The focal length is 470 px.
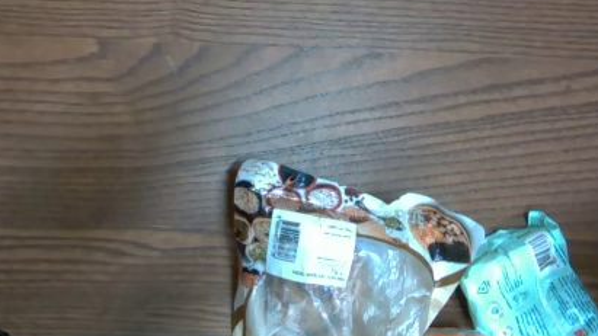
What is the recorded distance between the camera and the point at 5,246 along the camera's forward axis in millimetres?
279

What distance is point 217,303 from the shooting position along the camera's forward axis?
0.305 meters

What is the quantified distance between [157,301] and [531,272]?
0.818ft

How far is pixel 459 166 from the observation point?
34.0 centimetres

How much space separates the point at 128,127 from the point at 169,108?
2.9 centimetres

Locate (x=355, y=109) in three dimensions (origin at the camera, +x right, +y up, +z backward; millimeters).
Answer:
(37, 39, -325)

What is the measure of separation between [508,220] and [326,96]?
0.156 m

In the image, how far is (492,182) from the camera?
0.345m

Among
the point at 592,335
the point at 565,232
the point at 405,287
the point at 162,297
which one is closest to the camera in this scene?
the point at 405,287

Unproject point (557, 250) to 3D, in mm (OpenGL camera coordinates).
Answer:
(171, -56, -331)

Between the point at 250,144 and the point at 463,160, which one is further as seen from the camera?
the point at 463,160

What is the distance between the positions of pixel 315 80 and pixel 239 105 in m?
0.053

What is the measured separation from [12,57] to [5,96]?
0.025 m

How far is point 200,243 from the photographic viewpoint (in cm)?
30.4

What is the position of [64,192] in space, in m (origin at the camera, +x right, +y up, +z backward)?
(-0.150, -0.016, -0.287)

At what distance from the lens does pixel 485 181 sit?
344 millimetres

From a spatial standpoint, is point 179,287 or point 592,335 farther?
point 592,335

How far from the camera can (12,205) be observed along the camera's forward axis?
0.919 ft

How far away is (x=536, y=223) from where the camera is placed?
0.344m

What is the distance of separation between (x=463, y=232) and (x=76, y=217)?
236mm

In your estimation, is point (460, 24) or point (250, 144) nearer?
point (250, 144)

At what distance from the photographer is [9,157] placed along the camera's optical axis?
0.280 metres

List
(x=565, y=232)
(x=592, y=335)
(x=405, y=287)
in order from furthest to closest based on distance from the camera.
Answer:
1. (x=565, y=232)
2. (x=592, y=335)
3. (x=405, y=287)
